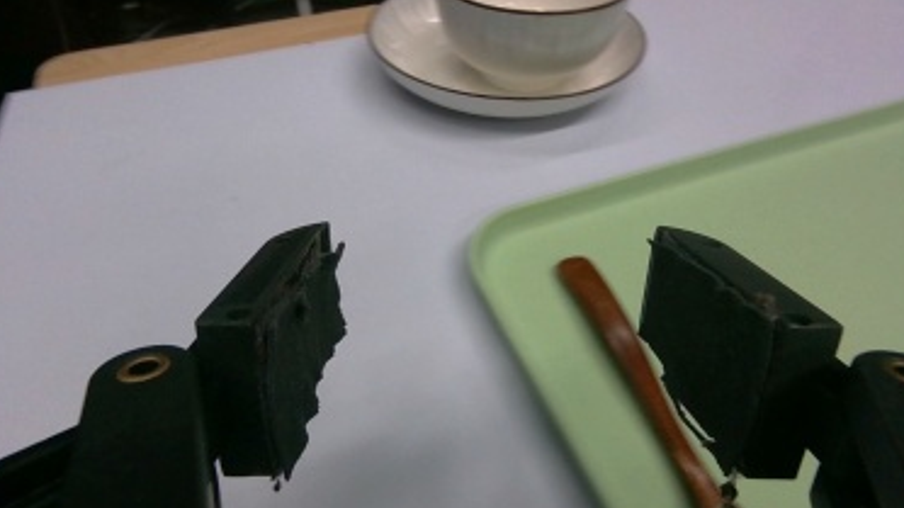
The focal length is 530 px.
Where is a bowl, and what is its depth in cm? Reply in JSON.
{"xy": [557, 32], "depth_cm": 28.1}
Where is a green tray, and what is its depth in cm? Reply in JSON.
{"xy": [829, 198], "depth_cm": 27.8}
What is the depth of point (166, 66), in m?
0.41
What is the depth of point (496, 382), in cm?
20.7
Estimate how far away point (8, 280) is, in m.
0.24
